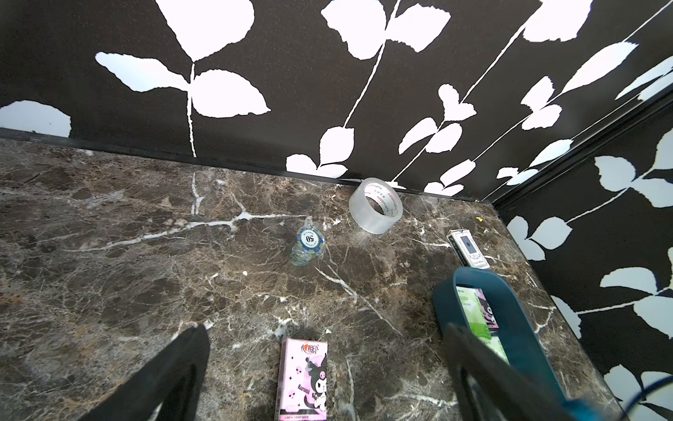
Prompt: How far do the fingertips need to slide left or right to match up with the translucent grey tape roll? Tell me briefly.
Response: 8cm to the right.

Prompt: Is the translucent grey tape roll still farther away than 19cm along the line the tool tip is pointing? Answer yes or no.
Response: yes

